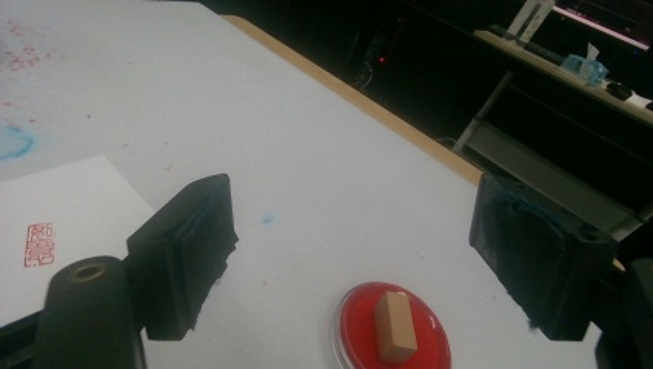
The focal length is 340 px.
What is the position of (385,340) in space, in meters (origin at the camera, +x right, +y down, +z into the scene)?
(0.035, 0.090, 0.192)

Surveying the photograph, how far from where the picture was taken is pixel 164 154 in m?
0.290

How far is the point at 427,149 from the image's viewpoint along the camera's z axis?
501 mm

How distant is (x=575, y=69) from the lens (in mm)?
1063

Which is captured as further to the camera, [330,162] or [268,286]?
[330,162]

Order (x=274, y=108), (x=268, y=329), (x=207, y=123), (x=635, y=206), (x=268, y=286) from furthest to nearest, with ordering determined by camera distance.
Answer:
(x=635, y=206), (x=274, y=108), (x=207, y=123), (x=268, y=286), (x=268, y=329)

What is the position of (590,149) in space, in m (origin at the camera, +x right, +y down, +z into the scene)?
(1.059, -0.138, 1.328)

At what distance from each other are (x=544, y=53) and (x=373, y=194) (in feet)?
3.890

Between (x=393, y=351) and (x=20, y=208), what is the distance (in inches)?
9.70

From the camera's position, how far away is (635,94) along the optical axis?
3.917ft

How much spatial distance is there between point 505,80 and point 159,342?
1589 millimetres

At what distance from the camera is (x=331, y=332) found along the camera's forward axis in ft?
0.713

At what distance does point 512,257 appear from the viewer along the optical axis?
83mm

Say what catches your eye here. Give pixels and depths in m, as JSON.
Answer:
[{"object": "wooden stamp", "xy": [395, 326], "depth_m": 0.191}]

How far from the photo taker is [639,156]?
1.243 metres

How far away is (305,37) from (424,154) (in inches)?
52.67

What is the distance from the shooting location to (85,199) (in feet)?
0.762

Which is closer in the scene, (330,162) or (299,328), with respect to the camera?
(299,328)
